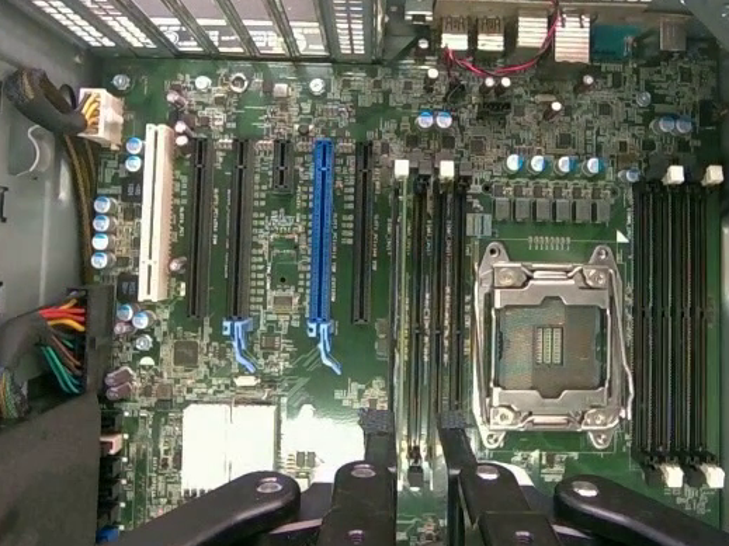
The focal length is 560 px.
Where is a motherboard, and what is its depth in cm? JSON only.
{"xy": [417, 240], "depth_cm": 28.4}
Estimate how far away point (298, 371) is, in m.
0.280
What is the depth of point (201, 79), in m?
0.286
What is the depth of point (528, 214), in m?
0.283
